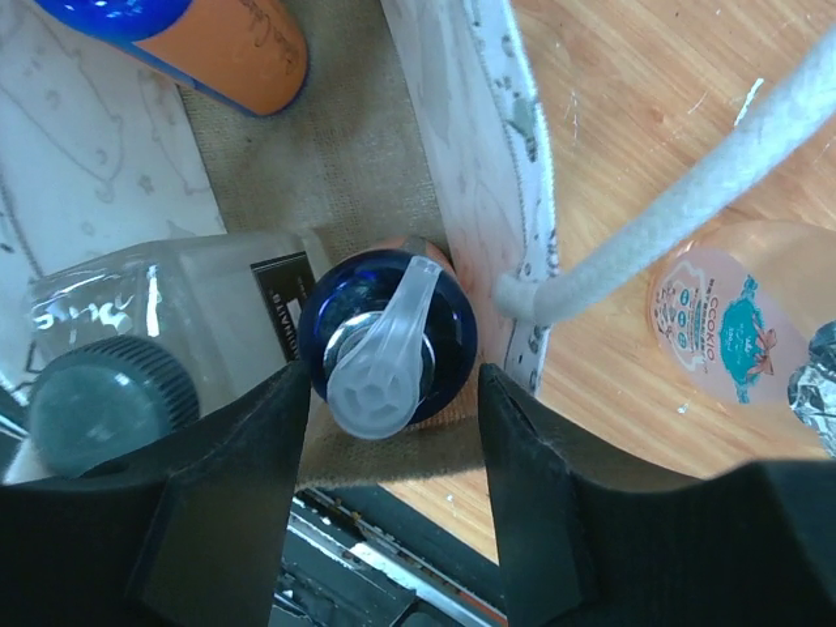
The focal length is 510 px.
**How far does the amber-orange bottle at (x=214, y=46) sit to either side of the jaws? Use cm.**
left 6.2

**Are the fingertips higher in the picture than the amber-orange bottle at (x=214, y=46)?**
no

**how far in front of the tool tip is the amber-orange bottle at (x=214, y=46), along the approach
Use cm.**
9.9

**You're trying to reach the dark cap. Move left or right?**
left

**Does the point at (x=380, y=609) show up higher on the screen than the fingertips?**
no

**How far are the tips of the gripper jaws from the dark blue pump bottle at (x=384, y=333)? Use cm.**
3.1

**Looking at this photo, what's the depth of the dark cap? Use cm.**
10.9

